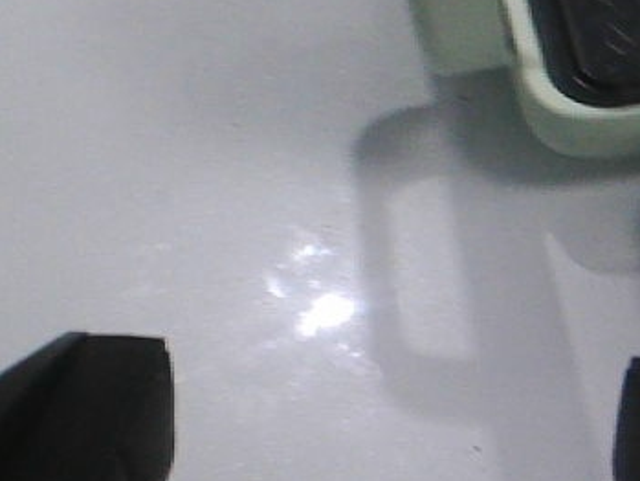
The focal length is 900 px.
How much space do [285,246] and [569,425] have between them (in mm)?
146

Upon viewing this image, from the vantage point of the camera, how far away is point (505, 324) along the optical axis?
368 mm

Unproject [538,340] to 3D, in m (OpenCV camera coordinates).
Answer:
(0.088, 0.041, 0.361)

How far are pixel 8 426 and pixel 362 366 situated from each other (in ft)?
0.910

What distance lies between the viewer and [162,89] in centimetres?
47.9

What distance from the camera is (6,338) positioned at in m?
0.402

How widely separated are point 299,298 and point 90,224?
0.360ft

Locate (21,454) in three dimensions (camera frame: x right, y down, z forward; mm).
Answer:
(-30, 22, 97)

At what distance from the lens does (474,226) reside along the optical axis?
0.398 meters

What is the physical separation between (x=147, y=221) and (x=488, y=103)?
172mm

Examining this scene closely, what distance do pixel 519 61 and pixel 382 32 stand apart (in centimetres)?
12.5

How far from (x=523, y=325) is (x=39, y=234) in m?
0.225

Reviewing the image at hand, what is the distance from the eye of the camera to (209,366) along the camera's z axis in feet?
1.241

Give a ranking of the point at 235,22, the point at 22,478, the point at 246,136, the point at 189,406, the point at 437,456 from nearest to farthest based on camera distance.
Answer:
the point at 22,478, the point at 437,456, the point at 189,406, the point at 246,136, the point at 235,22

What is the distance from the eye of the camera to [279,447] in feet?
1.160

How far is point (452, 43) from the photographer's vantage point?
0.307m

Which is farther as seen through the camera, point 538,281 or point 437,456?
point 538,281

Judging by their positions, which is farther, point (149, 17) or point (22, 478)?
point (149, 17)

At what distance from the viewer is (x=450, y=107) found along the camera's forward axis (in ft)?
1.447

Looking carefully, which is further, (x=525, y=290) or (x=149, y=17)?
(x=149, y=17)

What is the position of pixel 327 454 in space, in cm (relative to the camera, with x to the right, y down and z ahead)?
(0.3, 8.1, 34.8)

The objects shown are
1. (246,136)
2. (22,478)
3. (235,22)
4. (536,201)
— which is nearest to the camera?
(22,478)

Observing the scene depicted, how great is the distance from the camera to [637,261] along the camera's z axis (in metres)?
0.375
